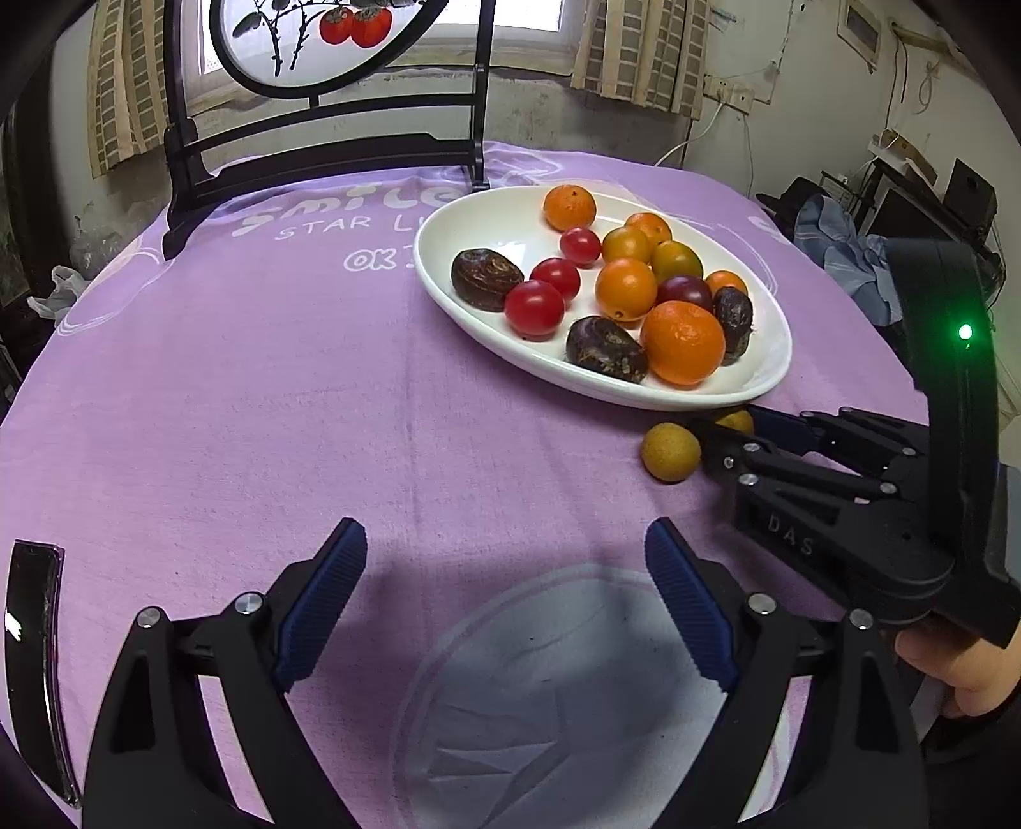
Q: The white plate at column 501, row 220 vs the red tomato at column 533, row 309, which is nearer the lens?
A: red tomato
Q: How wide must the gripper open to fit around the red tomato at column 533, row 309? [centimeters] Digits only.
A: 3.1
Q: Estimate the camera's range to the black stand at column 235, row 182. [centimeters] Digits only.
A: 30.2
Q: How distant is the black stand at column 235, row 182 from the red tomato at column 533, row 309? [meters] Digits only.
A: 0.397
